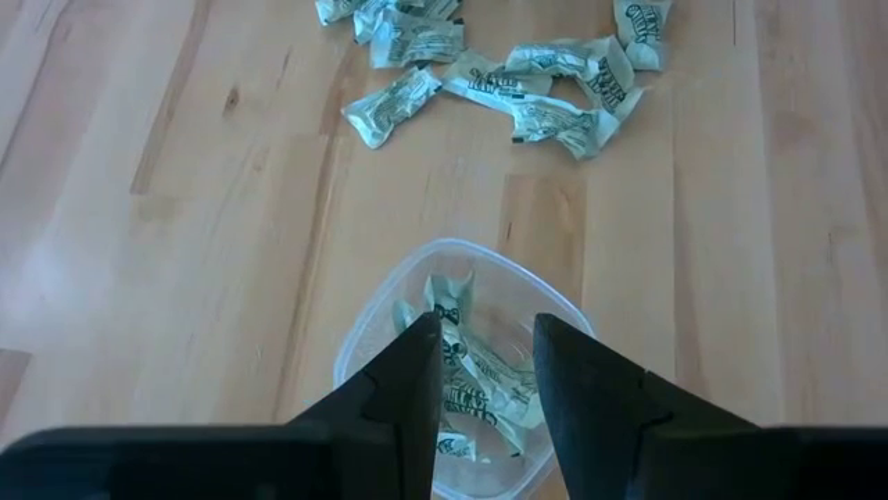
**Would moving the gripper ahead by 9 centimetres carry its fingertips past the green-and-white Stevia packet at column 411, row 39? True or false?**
false

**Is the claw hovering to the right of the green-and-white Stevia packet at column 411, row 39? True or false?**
true

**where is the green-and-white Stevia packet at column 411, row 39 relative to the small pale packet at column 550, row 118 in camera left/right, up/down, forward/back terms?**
left 7.5 centimetres, up 5.5 centimetres, forward 2.8 centimetres

